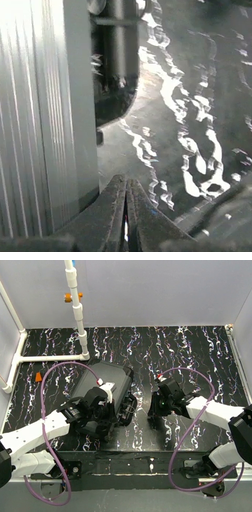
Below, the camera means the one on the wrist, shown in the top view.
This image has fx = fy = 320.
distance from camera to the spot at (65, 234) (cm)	8.1
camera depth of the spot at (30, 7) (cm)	13.1
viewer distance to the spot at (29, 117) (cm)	13.5
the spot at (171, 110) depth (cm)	24.3
